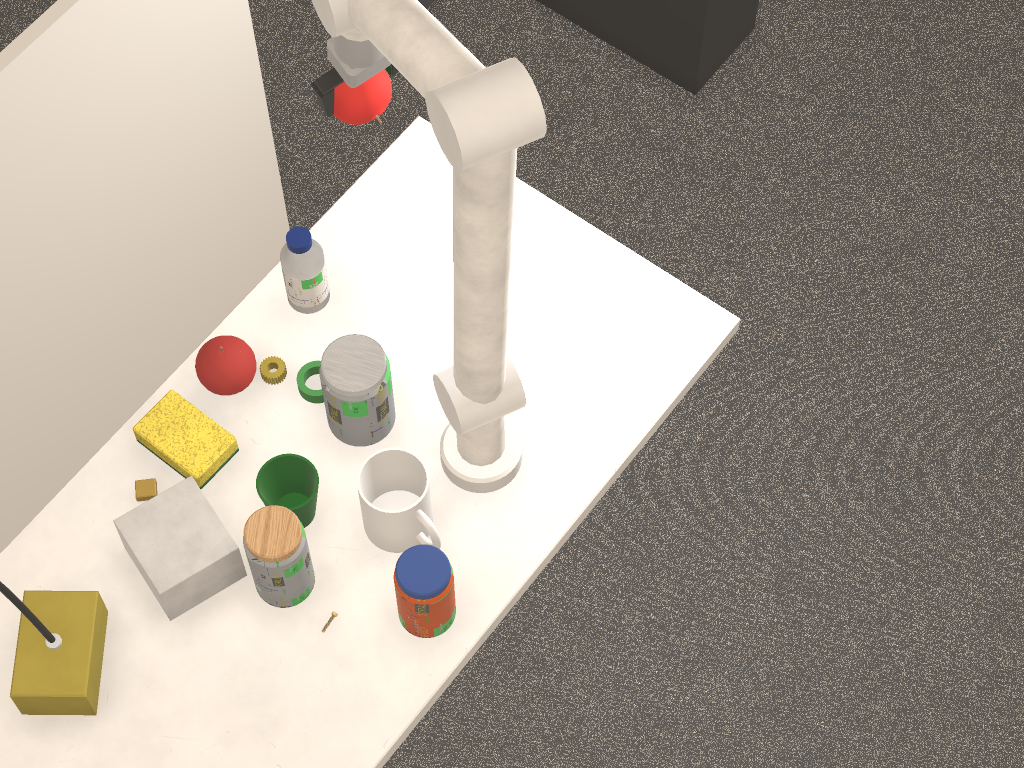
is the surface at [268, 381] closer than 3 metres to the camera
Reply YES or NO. YES
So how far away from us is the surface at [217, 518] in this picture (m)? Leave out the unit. 2.22
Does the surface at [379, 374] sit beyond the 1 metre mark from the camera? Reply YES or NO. YES
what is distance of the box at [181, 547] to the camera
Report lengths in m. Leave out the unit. 2.20
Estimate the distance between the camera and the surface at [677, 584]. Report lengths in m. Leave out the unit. 3.21
